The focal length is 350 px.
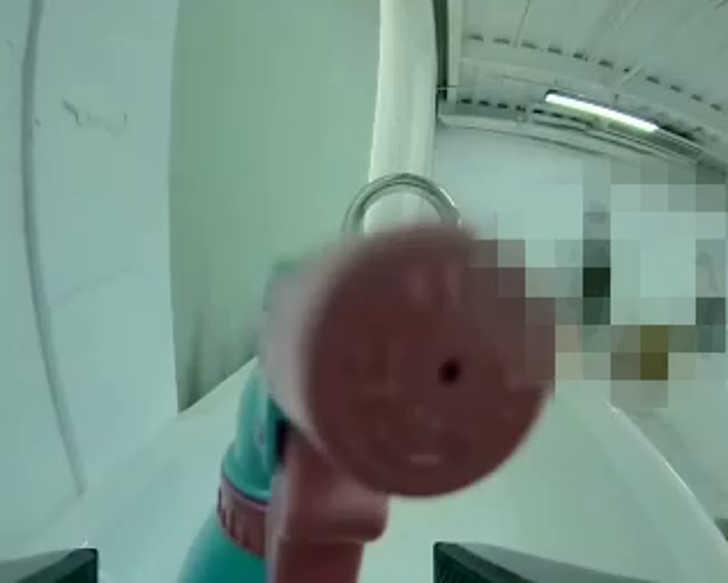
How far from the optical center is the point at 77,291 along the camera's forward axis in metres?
0.146

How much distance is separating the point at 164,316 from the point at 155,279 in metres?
0.028

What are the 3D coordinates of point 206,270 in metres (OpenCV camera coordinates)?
(-0.184, -0.031, 0.390)

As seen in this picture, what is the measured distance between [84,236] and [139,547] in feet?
0.566

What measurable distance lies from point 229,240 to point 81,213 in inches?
11.20

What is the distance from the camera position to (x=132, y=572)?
0.111 m

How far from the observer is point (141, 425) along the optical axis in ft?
0.637

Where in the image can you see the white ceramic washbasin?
(637,480)

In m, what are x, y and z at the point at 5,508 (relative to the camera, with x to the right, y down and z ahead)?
(-0.174, 0.097, 0.091)

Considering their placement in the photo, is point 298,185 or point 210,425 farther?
point 298,185

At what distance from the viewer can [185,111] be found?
1.069 ft

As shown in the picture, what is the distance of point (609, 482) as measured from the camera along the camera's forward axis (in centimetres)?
34.1

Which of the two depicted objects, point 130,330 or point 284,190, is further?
point 284,190

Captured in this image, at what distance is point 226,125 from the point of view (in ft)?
1.307

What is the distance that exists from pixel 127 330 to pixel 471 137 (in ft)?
7.035

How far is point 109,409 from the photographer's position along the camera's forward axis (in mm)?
167

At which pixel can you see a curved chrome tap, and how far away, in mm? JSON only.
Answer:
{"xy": [404, 183], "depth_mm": 435}

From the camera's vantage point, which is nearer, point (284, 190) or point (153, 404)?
point (153, 404)

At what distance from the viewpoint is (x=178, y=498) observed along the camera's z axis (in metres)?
0.164
